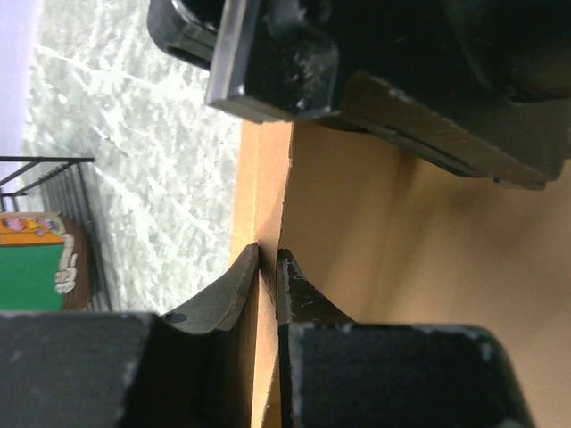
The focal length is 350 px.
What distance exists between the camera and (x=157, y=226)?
33.0cm

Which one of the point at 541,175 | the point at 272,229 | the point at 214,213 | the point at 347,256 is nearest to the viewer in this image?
the point at 541,175

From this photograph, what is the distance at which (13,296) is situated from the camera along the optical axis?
322 millimetres

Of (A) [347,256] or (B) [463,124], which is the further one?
(A) [347,256]

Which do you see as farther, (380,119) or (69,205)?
(69,205)

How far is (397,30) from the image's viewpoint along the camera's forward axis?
0.04 m

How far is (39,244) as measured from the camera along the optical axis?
33.8cm

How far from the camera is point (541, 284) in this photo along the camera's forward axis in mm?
170

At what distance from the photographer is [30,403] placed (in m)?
0.03

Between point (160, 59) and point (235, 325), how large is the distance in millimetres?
299

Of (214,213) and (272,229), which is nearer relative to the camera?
(272,229)

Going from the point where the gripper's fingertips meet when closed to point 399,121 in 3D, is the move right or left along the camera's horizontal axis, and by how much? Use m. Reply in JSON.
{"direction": "right", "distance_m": 0.025}

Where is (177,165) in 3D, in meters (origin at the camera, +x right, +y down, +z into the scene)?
(-0.093, -0.044, 0.305)

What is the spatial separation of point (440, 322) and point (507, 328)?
1.30 inches

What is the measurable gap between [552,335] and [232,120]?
0.24 metres

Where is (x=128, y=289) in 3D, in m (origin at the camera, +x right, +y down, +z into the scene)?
(-0.165, 0.078, 0.370)

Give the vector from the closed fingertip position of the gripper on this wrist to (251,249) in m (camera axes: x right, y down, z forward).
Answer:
(-0.007, -0.004, -0.009)

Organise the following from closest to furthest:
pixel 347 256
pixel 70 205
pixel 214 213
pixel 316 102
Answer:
pixel 316 102 < pixel 347 256 < pixel 214 213 < pixel 70 205

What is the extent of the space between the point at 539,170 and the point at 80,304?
42.2 cm

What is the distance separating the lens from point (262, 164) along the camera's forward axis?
0.465ft

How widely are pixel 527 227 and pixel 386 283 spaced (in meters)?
0.08

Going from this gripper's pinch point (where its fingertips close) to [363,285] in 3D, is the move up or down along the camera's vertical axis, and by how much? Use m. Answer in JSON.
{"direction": "down", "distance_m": 0.026}

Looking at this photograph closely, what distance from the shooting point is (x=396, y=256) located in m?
0.22

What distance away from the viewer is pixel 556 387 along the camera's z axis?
16.9 centimetres

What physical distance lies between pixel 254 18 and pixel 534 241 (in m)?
0.19

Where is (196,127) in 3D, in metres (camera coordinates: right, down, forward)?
(-0.072, -0.073, 0.287)

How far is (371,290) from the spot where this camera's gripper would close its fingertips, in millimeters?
102
